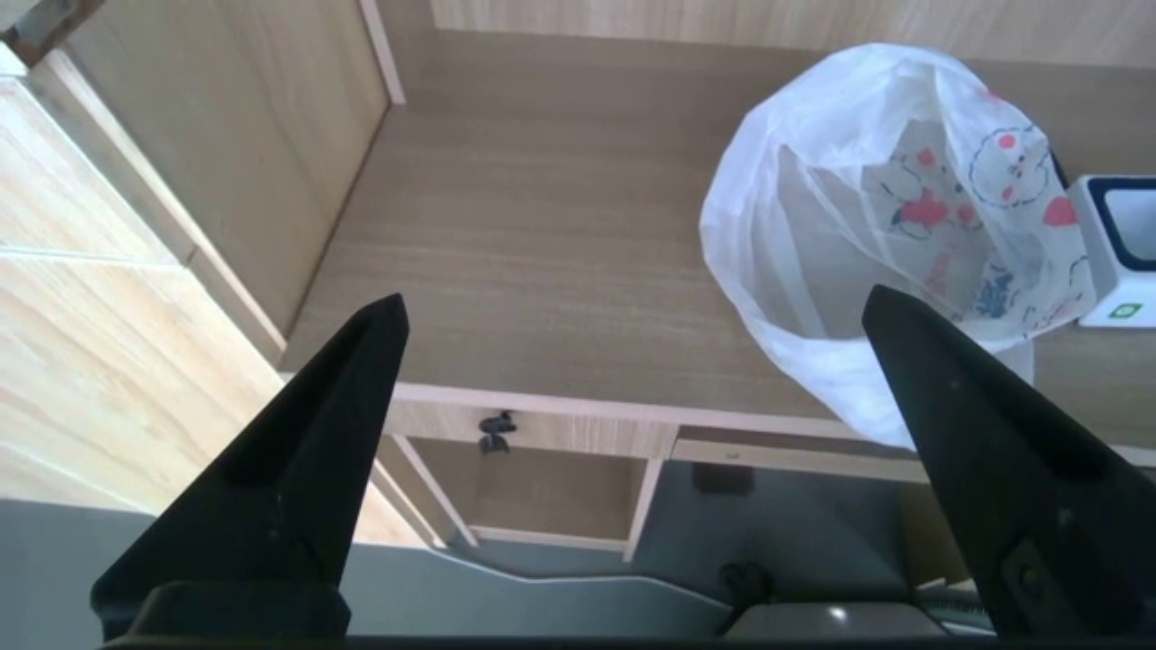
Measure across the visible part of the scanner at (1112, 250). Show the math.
True size ≈ 12.3 cm
Endpoints: (1112, 176), (1112, 327)
Size in pixels = 327 - 176 = 151 px
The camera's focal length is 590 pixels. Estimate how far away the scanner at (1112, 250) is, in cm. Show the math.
Distance = focal length * true size / size in pixels = 590 * 12.3 / 151 = 48.1 cm
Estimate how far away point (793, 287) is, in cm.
48.8
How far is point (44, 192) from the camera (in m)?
0.31
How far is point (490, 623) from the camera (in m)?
1.01
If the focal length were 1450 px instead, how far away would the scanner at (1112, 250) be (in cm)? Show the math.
Distance = focal length * true size / size in pixels = 1450 * 12.3 / 151 = 118.1 cm
